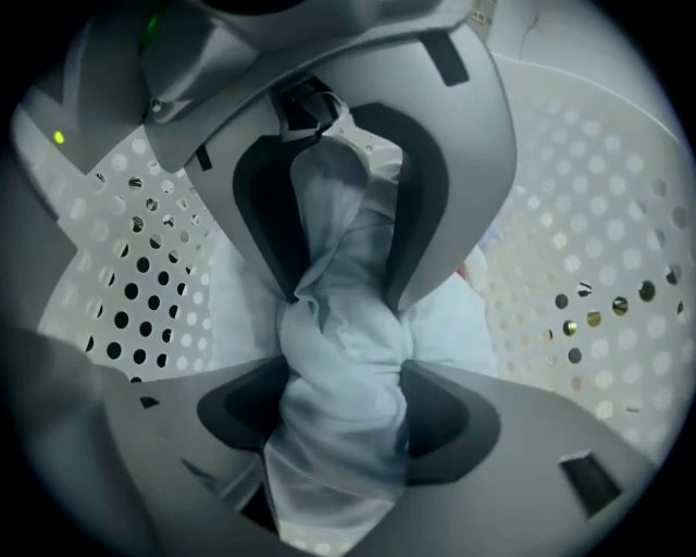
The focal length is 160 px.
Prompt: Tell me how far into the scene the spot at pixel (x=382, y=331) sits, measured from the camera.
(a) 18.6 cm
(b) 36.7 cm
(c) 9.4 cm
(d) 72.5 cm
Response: (c) 9.4 cm

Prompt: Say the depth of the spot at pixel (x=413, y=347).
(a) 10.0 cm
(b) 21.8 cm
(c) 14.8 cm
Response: (a) 10.0 cm

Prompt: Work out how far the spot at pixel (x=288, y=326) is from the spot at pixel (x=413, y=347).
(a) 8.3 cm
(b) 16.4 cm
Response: (a) 8.3 cm

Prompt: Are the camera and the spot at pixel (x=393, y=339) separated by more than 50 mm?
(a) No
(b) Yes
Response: (b) Yes

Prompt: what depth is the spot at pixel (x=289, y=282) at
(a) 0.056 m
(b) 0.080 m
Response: (b) 0.080 m

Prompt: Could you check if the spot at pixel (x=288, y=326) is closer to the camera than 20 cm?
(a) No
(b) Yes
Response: (b) Yes

